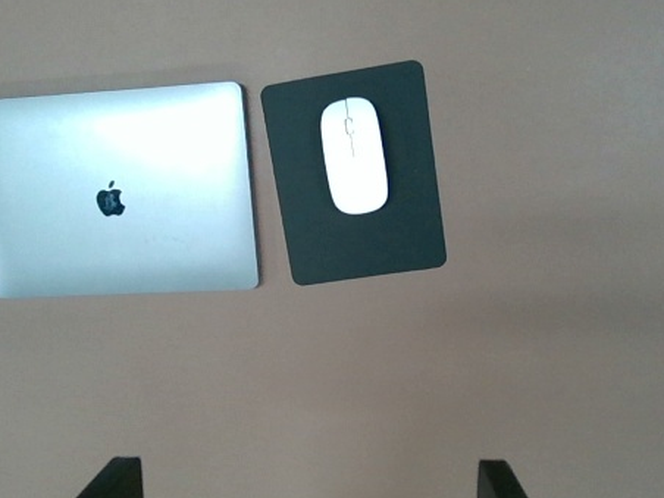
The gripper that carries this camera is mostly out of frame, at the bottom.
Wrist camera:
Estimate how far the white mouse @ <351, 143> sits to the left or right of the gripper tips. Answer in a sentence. Centering the tool tip on the white mouse @ <351, 143> calls for a sideways translation of 1.6 cm right.
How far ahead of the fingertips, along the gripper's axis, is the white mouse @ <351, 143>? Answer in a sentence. The approach depth from the fingertips to the white mouse @ <351, 143> is about 41.3 cm.
